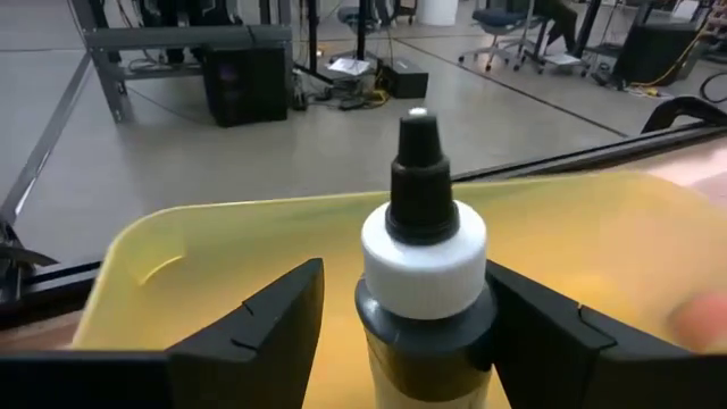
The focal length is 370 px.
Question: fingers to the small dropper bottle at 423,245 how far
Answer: Approx. 1.5in

